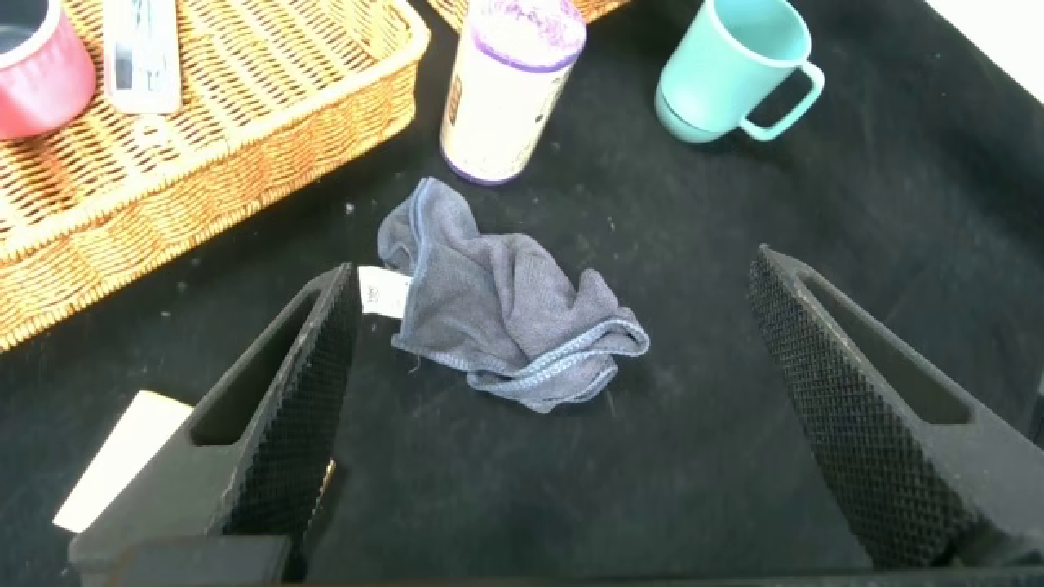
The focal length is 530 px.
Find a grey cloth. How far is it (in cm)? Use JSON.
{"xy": [501, 323], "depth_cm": 28.3}
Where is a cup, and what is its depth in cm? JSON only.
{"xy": [712, 75], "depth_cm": 36.1}
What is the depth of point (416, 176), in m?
0.350
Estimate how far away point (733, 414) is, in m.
0.337
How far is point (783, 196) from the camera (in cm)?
42.9
